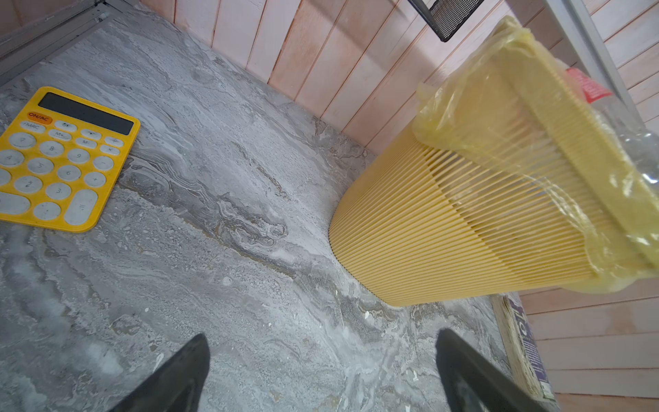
What's the distance from my viewpoint to the point at x=510, y=48?
Roughly 16.9cm
I wonder if the point at x=296, y=142 is further away from the camera than the point at x=393, y=243. Return a boolean.
True
What depth would a depth sensor at the camera report for the point at x=341, y=52?
Roughly 45.4cm
Find the distance between the point at x=416, y=154 and the camera.
Roughly 24.7cm
Let me check the distance from the point at x=296, y=142 to the point at x=341, y=52.
Roughly 18.9cm
Along the viewing direction, how far away is the point at x=546, y=64?
Roughly 15.5cm
how far away is the point at x=401, y=396 from the camera in this shot
Roughly 33.4cm
